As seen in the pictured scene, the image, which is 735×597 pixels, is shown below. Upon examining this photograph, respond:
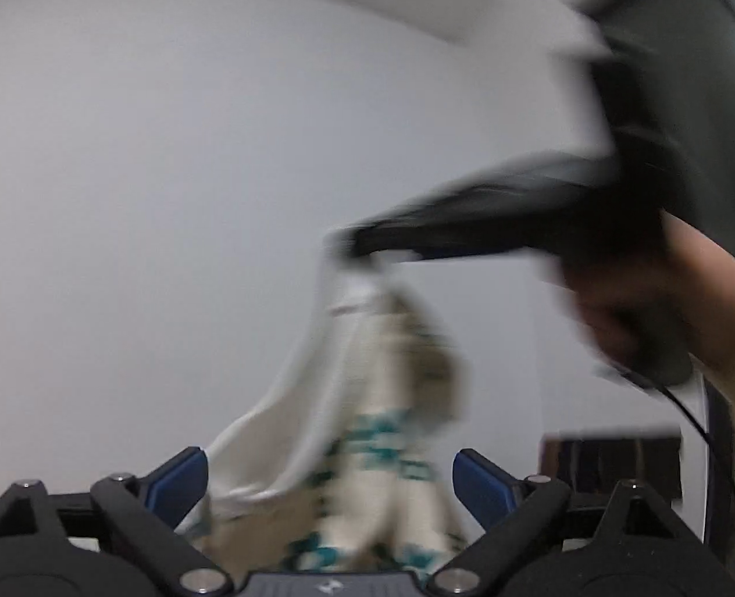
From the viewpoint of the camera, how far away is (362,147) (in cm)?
118.9

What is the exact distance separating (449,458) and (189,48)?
4.441 ft

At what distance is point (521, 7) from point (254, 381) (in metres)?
1.652

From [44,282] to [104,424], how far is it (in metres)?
0.315

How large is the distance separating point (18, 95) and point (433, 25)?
1.512 metres

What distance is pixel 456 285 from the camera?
4.071 feet

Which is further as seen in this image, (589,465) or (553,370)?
(553,370)

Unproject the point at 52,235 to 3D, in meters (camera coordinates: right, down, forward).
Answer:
(-0.644, -0.153, 0.712)

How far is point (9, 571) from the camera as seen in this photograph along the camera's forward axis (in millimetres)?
40

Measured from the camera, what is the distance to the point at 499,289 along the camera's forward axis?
1.344 metres

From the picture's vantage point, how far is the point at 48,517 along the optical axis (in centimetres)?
6.1

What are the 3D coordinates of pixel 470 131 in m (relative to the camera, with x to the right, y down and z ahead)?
(0.390, -0.627, 1.492)

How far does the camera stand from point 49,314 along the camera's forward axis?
26.60 inches

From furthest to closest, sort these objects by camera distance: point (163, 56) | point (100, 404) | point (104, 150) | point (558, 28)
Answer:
point (558, 28)
point (163, 56)
point (104, 150)
point (100, 404)

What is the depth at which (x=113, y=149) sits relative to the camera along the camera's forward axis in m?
0.822

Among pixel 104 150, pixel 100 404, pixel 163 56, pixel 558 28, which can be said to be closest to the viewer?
pixel 100 404

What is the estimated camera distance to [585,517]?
80 mm

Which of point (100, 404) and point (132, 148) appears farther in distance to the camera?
point (132, 148)

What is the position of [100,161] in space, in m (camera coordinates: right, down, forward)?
(-0.587, -0.330, 0.801)

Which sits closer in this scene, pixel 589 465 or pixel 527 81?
pixel 589 465

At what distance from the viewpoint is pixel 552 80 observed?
4.201 feet

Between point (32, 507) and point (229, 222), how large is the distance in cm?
92.3

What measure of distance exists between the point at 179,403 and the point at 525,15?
1.742 metres
